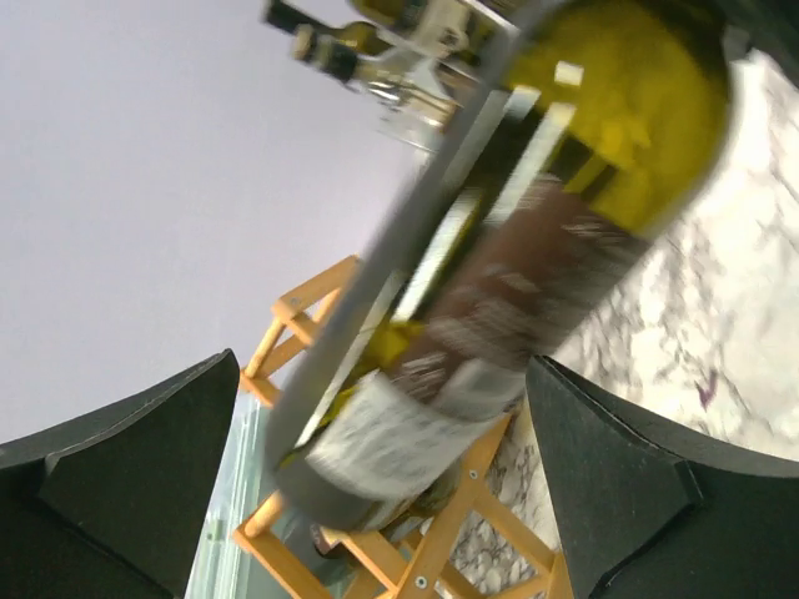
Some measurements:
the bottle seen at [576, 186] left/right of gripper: right
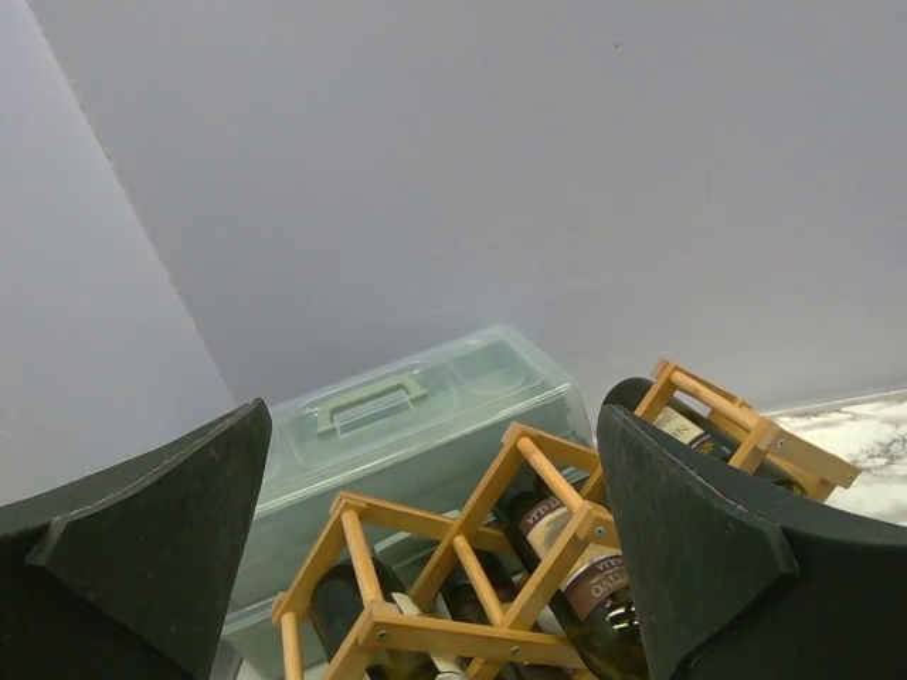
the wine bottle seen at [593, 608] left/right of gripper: right
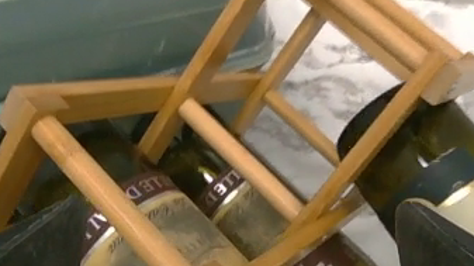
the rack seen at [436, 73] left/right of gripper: right
